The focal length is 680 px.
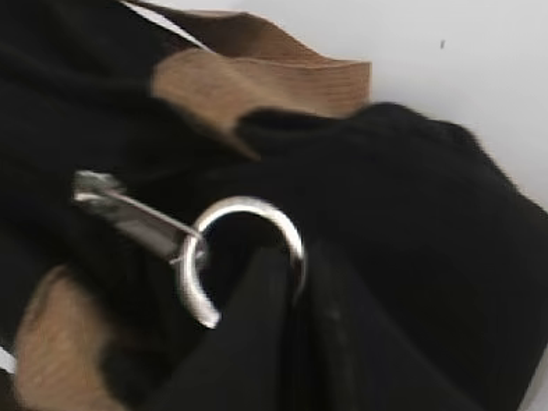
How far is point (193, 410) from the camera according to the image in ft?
0.242

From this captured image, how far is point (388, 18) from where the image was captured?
0.333m

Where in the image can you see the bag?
(445, 215)

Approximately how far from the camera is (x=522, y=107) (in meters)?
0.295

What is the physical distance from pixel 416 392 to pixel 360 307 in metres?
0.021

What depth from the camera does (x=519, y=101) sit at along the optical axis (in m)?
0.296

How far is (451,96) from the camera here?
0.309 meters

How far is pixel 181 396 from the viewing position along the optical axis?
7.7 cm

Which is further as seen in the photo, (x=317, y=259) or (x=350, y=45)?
(x=350, y=45)

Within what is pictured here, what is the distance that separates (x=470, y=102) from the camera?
305 mm

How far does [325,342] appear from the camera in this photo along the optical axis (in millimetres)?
92

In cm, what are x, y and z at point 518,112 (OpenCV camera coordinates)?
(10.7, -4.1, 29.5)

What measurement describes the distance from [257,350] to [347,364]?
0.011m

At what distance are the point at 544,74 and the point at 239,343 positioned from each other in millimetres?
252

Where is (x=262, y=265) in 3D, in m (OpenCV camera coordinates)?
(-0.002, 0.009, 0.109)

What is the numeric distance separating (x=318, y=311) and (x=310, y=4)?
283mm
